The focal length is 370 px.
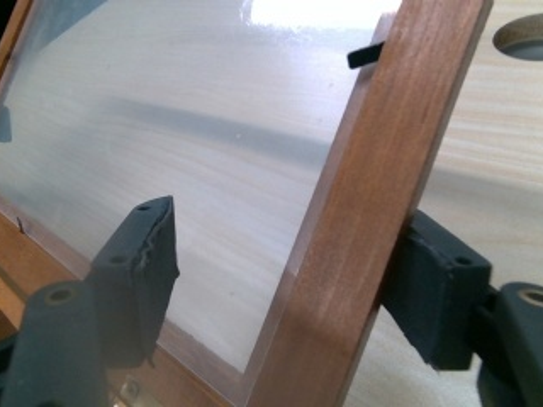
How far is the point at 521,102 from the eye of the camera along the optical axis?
7.92 inches

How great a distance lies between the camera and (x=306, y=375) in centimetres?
7.7

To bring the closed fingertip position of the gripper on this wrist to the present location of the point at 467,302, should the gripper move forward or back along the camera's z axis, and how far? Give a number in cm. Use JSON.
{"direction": "back", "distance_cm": 4.2}

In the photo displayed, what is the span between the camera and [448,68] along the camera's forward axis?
0.078m

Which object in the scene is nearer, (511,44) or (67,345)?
(67,345)

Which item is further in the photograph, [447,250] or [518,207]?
[518,207]

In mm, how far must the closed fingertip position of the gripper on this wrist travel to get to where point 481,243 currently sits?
99

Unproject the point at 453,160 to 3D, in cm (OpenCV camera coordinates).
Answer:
(8.9, -2.1, 18.9)

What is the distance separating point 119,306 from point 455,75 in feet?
0.265

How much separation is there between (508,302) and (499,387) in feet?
0.046

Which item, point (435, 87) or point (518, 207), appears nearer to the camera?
point (435, 87)

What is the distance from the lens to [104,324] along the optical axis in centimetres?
6.9

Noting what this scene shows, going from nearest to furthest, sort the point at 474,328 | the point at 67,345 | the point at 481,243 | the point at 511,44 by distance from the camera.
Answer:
the point at 67,345, the point at 474,328, the point at 481,243, the point at 511,44

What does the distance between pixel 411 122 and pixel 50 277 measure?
0.142m

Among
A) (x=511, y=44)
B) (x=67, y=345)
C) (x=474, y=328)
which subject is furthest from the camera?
(x=511, y=44)

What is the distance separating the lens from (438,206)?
17.5cm

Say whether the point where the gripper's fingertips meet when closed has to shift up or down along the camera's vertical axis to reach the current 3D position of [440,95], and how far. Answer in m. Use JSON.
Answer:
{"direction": "up", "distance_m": 0.028}

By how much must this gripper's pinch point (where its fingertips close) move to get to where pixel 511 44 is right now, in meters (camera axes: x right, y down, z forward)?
(0.145, -0.103, 0.122)

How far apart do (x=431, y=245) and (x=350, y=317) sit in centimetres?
2.2

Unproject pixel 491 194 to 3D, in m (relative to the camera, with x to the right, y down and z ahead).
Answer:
(0.097, -0.004, 0.172)

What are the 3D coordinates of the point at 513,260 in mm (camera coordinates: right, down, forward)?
(94, 22, 152)

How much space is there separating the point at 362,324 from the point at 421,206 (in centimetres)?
11.5

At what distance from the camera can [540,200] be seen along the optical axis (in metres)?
0.164

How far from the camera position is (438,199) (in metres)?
0.177

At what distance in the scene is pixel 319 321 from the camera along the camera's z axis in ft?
0.259

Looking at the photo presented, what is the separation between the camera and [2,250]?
16.3cm
